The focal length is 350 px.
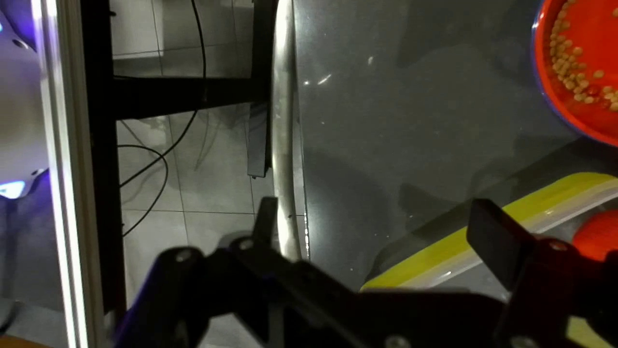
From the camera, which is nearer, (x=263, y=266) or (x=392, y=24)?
(x=263, y=266)

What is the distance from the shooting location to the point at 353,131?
30.1 cm

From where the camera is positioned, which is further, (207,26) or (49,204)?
(207,26)

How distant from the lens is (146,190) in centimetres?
145.9

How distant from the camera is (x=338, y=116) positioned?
30.1 centimetres

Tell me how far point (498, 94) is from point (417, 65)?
0.06 m

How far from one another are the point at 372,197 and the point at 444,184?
6.1 cm

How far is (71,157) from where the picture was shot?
1.065 feet

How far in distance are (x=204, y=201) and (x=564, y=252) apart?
4.519ft

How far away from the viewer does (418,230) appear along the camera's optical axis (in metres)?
0.31

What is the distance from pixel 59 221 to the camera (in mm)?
343

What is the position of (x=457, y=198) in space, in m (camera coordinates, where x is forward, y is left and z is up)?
(0.295, -0.123, -0.020)

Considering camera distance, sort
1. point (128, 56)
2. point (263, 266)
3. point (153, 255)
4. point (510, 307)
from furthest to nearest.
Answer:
1. point (153, 255)
2. point (128, 56)
3. point (263, 266)
4. point (510, 307)

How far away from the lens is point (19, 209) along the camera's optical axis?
386mm

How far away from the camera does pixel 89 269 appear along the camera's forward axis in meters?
0.36

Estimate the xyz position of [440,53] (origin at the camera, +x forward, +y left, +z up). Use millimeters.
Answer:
(271, -100, 92)

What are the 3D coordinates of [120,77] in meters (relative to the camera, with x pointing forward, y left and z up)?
(0.533, 0.284, 0.145)

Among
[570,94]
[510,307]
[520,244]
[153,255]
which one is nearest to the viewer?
[510,307]

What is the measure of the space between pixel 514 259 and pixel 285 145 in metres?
0.31

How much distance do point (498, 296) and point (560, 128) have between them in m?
0.15

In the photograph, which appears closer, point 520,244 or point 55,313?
point 520,244

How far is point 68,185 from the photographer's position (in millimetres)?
331

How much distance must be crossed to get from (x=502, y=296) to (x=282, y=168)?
253 millimetres
